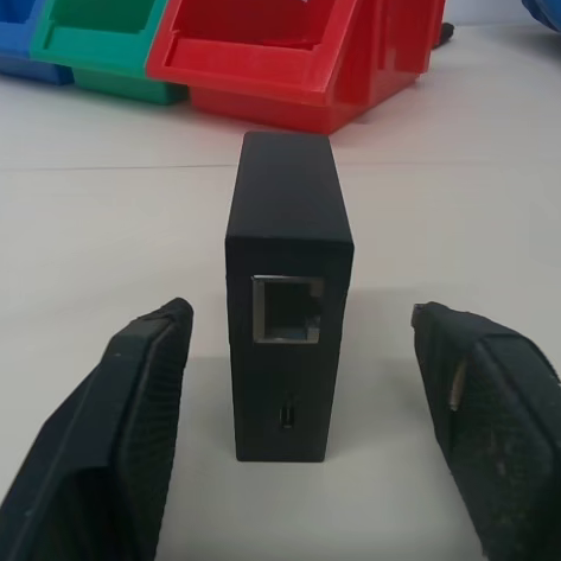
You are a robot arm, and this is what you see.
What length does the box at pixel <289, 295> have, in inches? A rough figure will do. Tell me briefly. Roughly 3 inches.
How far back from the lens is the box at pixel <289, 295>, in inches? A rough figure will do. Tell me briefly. About 3 inches.
